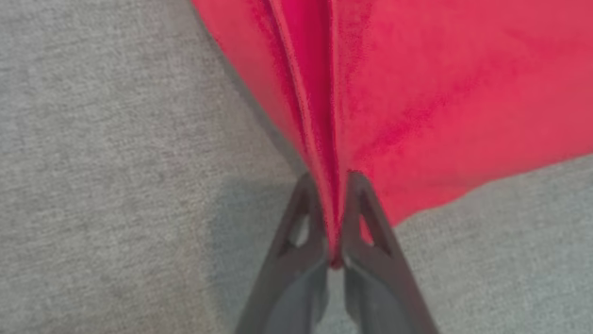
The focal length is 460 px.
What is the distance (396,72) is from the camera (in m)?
0.124

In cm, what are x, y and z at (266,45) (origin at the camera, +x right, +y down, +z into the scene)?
(-0.8, -3.2, 12.2)

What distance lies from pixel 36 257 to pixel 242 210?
2.05 inches

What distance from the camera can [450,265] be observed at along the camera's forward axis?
0.460 feet

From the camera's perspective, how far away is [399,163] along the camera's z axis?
4.93 inches

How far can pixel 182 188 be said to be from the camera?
0.423 ft

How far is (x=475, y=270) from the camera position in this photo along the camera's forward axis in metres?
0.142

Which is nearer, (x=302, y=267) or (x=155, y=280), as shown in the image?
(x=302, y=267)

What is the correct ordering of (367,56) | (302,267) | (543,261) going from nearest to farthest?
(302,267)
(367,56)
(543,261)

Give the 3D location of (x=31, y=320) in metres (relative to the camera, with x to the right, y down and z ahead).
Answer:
(-0.066, 0.038, 0.126)

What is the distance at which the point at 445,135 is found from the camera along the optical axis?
0.127 metres

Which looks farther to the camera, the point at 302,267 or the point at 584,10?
the point at 584,10

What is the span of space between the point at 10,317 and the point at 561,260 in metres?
0.157

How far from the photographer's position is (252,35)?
0.402 feet

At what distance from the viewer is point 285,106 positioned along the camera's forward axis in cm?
12.5

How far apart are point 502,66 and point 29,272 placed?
13.8 centimetres

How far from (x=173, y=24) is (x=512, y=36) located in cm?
9.8

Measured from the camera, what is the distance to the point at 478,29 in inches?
5.07

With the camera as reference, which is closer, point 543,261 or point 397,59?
point 397,59

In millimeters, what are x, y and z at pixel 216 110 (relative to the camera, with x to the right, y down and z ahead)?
(-22, -15, 130)

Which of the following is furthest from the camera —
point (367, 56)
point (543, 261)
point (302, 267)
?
point (543, 261)

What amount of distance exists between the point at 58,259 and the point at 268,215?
5.4cm

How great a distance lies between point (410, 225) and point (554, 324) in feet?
0.197
